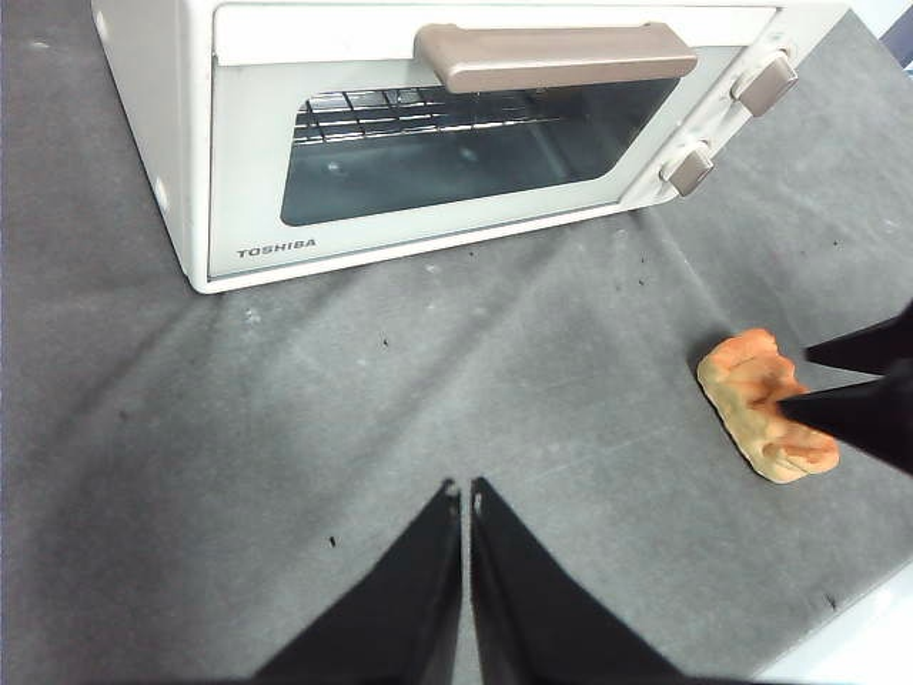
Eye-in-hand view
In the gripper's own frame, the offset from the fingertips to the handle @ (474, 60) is 0.1 inches right, 3.4 inches up and 5.8 inches forward.
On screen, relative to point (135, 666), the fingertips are higher.
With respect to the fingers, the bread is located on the right.
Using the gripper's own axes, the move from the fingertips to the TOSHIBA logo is 3.5 inches left, 0.1 inches up and 8.8 inches forward.
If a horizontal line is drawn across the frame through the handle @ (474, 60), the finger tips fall below it.
